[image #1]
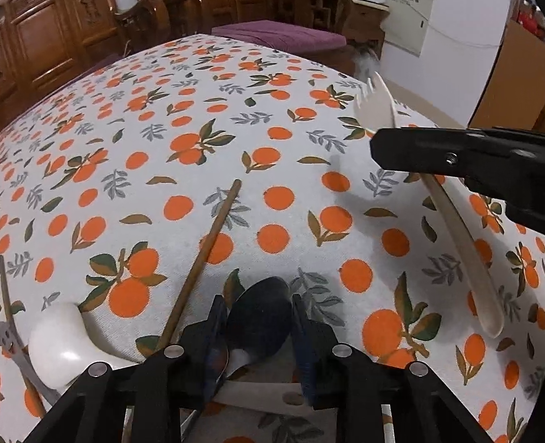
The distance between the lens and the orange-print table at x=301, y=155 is 0.200m.
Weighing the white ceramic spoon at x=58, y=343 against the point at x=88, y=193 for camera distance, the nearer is the white ceramic spoon at x=58, y=343.
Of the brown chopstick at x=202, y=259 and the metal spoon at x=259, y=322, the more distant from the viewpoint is the brown chopstick.
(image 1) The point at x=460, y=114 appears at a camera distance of 1.140m.
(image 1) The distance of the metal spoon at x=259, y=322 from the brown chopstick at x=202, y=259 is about 0.052m.
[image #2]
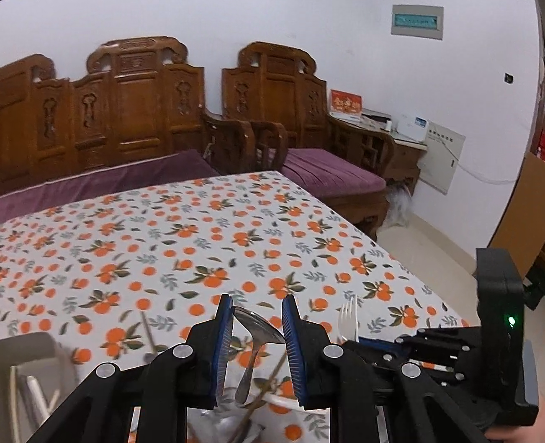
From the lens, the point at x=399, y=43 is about 1.435m away.
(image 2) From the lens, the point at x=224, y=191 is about 0.647m away.
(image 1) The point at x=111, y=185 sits 0.177m from the camera.
